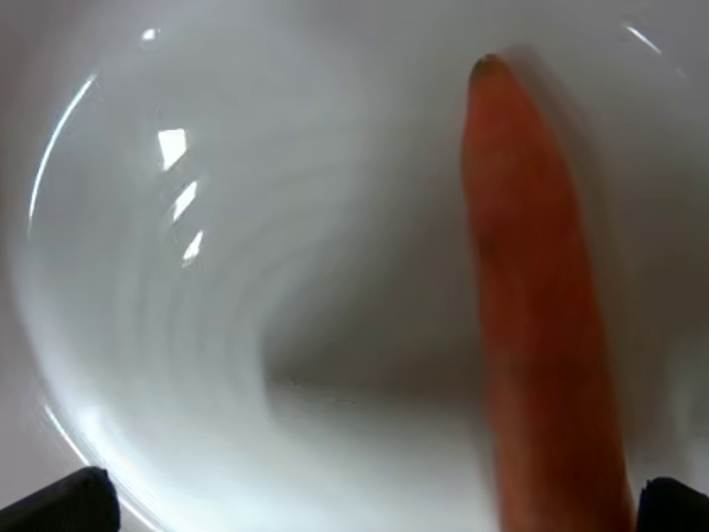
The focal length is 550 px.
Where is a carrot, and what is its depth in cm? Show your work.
Pixel: (562, 480)
Opposite edges: (485, 345), (601, 325)
Span in pixels = sqrt((601 - 485)**2 + (345 - 325)**2) = 118 px
Physical span ~ 2.2 cm
Distance = focal length * physical span / span in pixels = 550 * 2.2 / 118 = 10.3 cm
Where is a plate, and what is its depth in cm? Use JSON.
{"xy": [171, 260], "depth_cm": 11.3}
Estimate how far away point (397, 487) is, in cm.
13.4
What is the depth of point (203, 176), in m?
0.10
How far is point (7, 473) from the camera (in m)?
0.13
